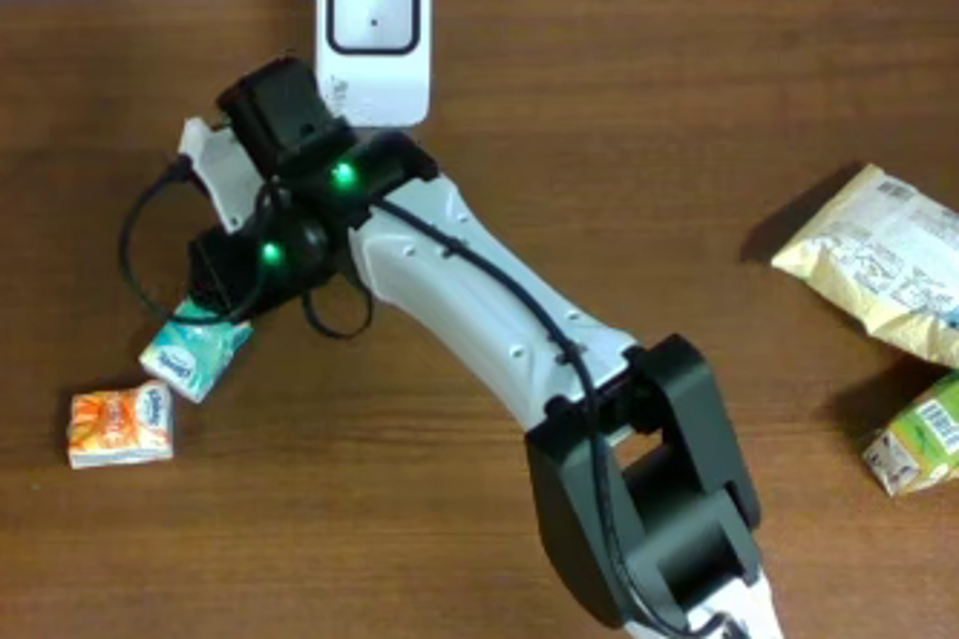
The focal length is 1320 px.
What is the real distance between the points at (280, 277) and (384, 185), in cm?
16.2
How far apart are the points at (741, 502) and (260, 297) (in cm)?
37.0
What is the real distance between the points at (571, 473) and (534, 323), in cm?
8.6
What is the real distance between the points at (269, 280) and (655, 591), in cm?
35.9
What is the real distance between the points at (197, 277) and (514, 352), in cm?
36.5
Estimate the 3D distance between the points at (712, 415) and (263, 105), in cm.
32.9
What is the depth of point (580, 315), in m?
0.636
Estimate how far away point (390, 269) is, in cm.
70.0
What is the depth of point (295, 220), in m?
0.735
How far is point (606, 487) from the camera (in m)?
0.596
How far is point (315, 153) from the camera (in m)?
0.781
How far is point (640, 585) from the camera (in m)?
0.619
